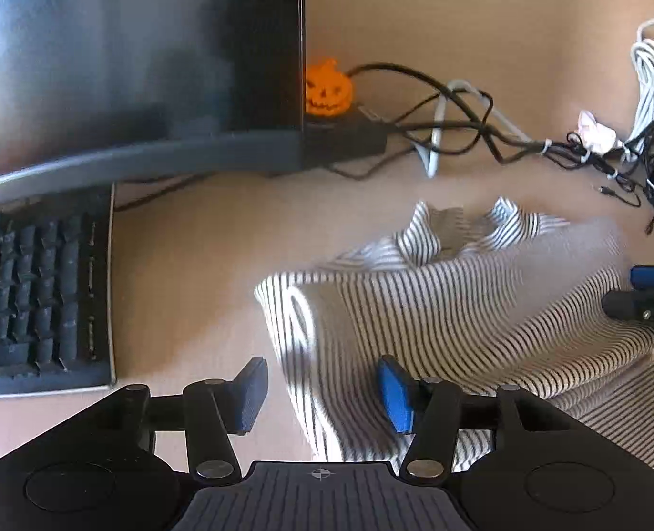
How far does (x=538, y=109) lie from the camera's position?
0.325 m

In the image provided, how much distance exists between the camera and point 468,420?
0.292 ft

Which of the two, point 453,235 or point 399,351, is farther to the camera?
point 453,235

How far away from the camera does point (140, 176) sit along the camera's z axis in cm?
14.1

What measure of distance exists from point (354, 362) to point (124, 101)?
14.6 centimetres

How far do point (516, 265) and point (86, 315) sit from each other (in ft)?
0.817

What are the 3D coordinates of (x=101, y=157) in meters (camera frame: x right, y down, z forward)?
(-0.101, -0.050, 0.132)

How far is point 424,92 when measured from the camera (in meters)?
0.307

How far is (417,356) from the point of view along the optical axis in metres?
0.157

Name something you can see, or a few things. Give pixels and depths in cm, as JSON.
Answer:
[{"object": "monitor", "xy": [118, 60], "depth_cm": 10.6}, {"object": "black-and-white striped garment", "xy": [452, 308], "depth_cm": 17.4}, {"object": "black keyboard", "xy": [18, 299], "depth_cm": 15.0}]

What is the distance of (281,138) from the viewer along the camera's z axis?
0.136 metres

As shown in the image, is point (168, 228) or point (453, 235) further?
point (168, 228)

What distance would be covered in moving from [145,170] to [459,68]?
301 millimetres

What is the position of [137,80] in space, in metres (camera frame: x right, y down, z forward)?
(-0.074, -0.075, 0.113)

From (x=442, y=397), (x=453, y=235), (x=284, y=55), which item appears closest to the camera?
(x=442, y=397)

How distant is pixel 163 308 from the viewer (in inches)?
7.84

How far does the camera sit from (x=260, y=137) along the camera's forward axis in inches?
5.32

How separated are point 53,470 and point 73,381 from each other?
133 millimetres
